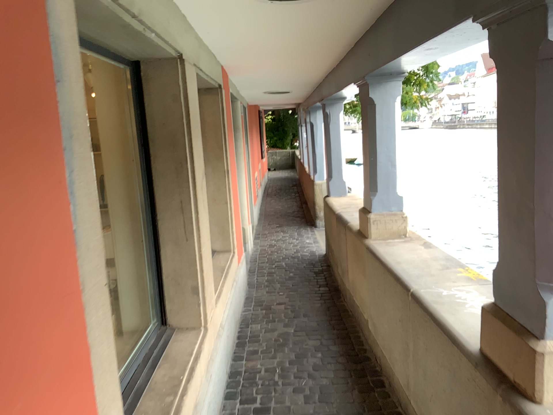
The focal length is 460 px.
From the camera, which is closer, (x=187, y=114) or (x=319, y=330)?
(x=187, y=114)

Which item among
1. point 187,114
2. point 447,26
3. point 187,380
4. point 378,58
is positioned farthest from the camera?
point 378,58

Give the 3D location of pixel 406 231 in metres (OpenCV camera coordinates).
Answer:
(0.94, 0.17, 3.25)

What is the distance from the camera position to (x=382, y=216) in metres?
3.28

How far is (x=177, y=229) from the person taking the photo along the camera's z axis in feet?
7.77

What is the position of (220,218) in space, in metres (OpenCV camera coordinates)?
(-0.43, 0.09, 3.89)

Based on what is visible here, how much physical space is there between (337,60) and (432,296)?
8.05 feet

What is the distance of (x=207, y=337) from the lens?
243 cm

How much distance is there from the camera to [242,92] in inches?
193

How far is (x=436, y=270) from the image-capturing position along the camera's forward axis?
2.42 metres

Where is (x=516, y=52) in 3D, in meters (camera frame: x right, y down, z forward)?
(0.69, -0.44, 1.30)

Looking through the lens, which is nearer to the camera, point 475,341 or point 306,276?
point 475,341

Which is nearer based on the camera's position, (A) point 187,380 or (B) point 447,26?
(B) point 447,26

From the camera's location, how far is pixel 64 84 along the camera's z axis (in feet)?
3.08

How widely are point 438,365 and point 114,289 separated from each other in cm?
156

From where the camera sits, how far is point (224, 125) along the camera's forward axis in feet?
12.7

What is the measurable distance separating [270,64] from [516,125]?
2952 mm

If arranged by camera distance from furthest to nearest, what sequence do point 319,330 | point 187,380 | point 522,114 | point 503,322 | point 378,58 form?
point 319,330, point 378,58, point 187,380, point 503,322, point 522,114

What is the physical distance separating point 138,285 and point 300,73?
9.50 feet

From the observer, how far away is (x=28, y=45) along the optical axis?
0.81 meters

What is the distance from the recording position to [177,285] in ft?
7.93

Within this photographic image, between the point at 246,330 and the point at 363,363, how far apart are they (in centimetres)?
98

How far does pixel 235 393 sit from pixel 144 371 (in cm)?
86
